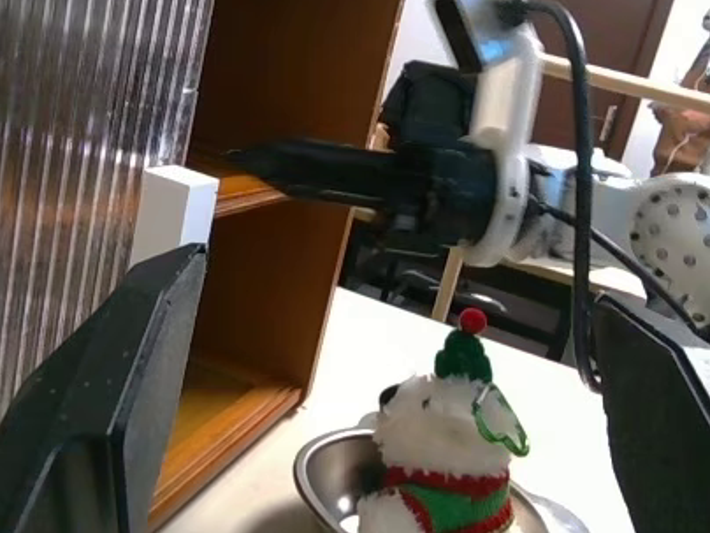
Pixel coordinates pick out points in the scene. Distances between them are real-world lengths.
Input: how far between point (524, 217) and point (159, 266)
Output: Approximately 23.8 cm.
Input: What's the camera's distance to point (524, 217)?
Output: Around 31.0 cm.
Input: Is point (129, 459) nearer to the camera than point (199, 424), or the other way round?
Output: Point (129, 459), it seems.
